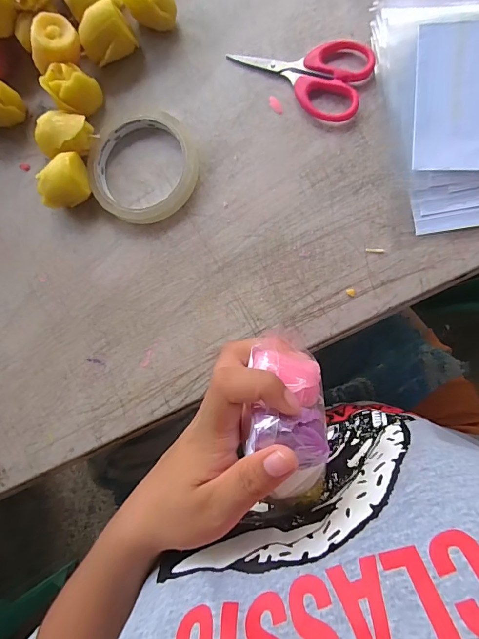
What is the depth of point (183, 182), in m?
0.32
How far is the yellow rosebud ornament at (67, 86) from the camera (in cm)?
32.4
